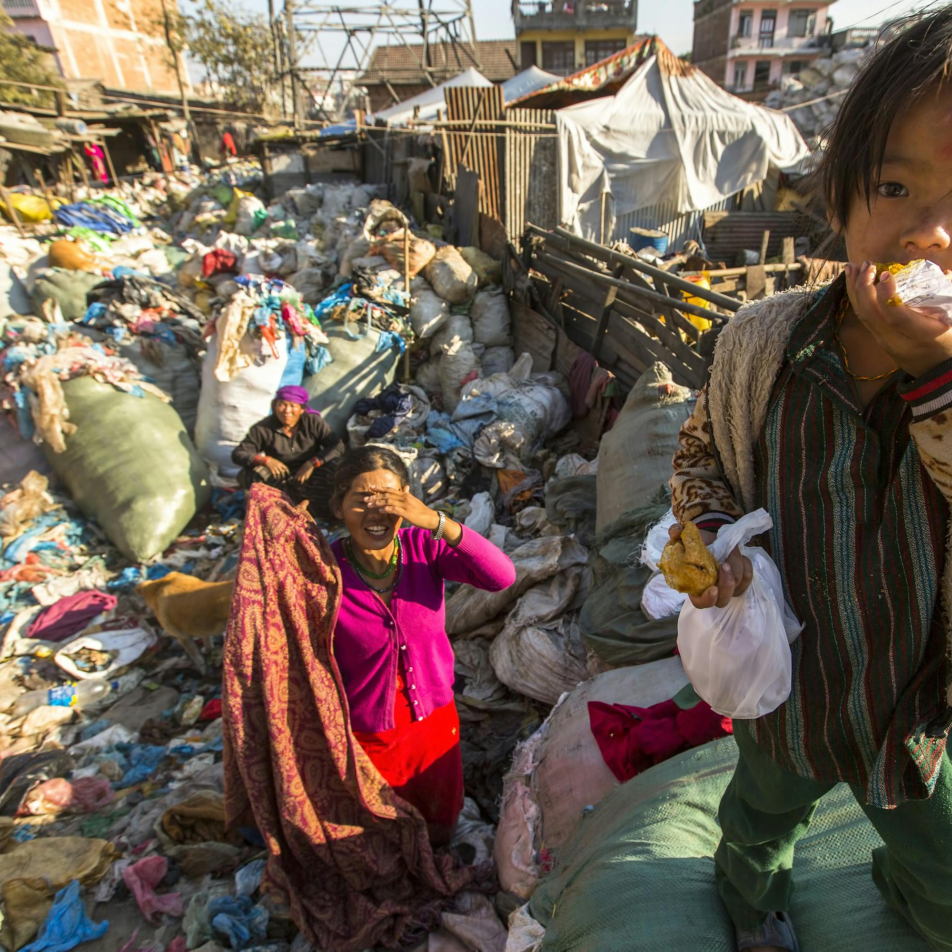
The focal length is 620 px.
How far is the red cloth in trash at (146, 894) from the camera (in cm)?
212.9
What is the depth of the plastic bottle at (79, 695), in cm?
310.7
